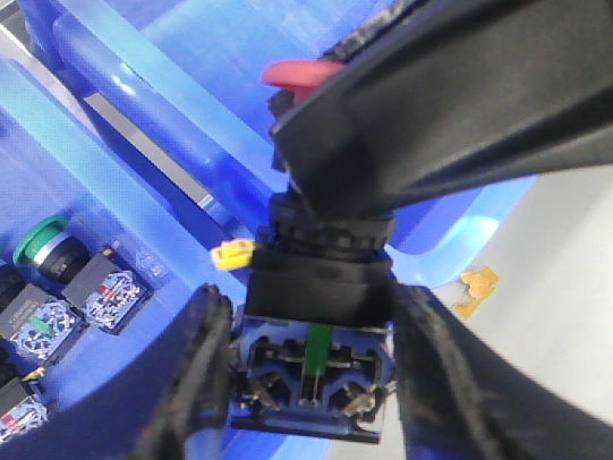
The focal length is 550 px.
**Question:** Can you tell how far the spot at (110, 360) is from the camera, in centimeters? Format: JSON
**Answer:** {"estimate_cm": 35.2}

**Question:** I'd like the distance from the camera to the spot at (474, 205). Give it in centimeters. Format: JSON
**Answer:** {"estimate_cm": 24.4}

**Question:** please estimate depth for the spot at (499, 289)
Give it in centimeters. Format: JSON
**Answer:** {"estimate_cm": 115.2}

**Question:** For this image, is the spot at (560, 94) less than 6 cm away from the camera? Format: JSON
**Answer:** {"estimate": false}

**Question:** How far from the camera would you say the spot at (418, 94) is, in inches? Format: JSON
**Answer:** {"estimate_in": 3.7}

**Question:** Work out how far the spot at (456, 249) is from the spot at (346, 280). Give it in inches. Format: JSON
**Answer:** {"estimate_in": 5.5}

